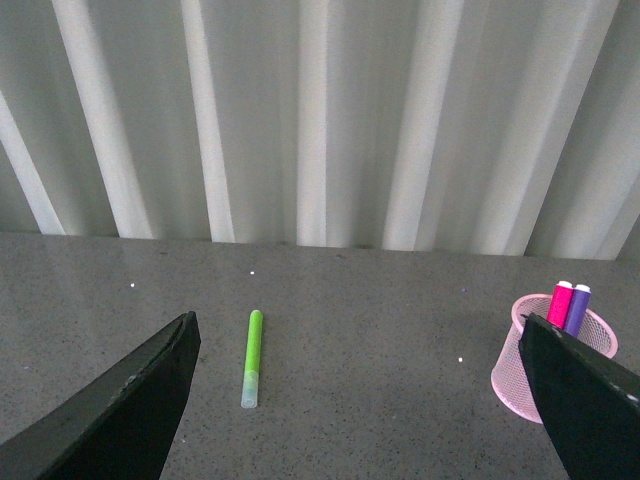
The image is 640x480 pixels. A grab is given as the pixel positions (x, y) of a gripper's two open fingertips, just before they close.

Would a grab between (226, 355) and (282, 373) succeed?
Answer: Yes

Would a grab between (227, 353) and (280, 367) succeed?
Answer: Yes

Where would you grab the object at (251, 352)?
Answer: [[237, 356], [270, 355]]

